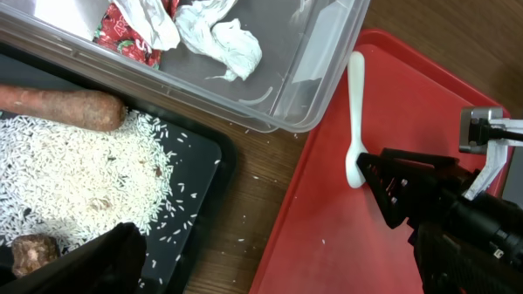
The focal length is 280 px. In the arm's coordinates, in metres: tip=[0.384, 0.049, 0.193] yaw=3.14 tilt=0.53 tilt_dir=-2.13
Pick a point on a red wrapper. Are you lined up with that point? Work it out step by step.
Red wrapper: pixel (117, 37)
Going straight down, the gripper lands at: (220, 168)
Error right in the picture ≈ -0.090 m
Error up in the picture ≈ 0.118 m
Picture right, in the arm's axes = (cos(yaw), sin(yaw)) = (cos(3.14), sin(3.14)) = (-1.000, 0.002)
Picture up, in the arm's axes = (-sin(yaw), cos(yaw)) = (-0.002, -1.000)
Move = error right × picture right + error up × picture up = -0.090 × (-1.000, 0.002) + 0.118 × (-0.002, -1.000) = (0.090, -0.118) m
Target = tip + move = (0.384, 0.049) + (0.090, -0.118) = (0.474, -0.069) m
Length of the move = √(0.090² + (-0.118)²) = 0.148 m
Lined up (within 0.02 m)? 0.148 ≥ 0.02, so no
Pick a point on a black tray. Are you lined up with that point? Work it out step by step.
Black tray: pixel (204, 160)
Going straight down, the gripper lands at: (220, 168)
Error right in the picture ≈ -0.015 m
Error up in the picture ≈ 0.008 m
Picture right, in the arm's axes = (cos(yaw), sin(yaw)) = (cos(3.14), sin(3.14)) = (-1.000, 0.002)
Picture up, in the arm's axes = (-sin(yaw), cos(yaw)) = (-0.002, -1.000)
Move = error right × picture right + error up × picture up = -0.015 × (-1.000, 0.002) + 0.008 × (-0.002, -1.000) = (0.015, -0.008) m
Target = tip + move = (0.384, 0.049) + (0.015, -0.008) = (0.399, 0.041) m
Length of the move = √(0.015² + (-0.008)²) = 0.017 m
Lined up (within 0.02 m)? 0.017 < 0.02, so yes
